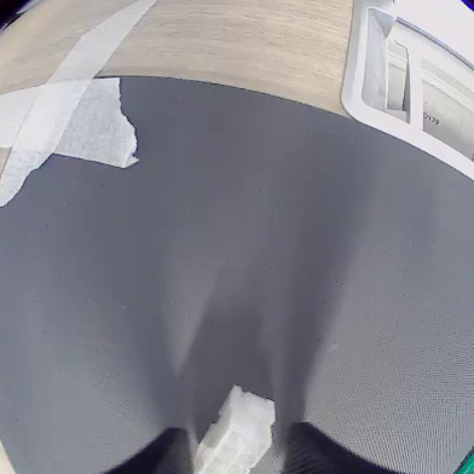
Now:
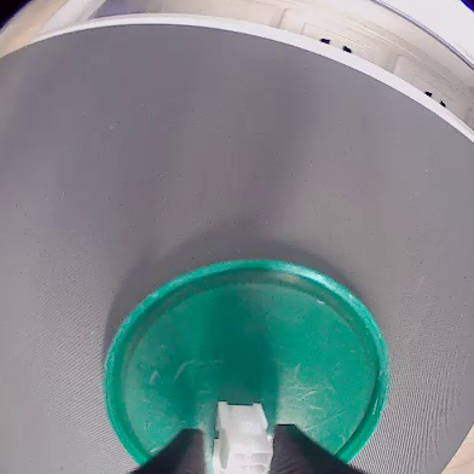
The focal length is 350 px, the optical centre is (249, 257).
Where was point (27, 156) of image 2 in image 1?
[448, 371]
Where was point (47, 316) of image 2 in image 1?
[434, 473]
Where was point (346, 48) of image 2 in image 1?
out of view
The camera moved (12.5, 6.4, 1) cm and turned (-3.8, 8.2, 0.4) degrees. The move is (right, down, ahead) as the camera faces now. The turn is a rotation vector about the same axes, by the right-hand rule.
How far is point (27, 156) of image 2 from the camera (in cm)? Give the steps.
In image 1: (448, 371)
Lens distortion: too large to triangulate
Estimated depth: about 8.2 cm
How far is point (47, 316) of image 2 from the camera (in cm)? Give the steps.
In image 1: (434, 473)
Lens distortion: too large to triangulate
Estimated depth: about 8.4 cm
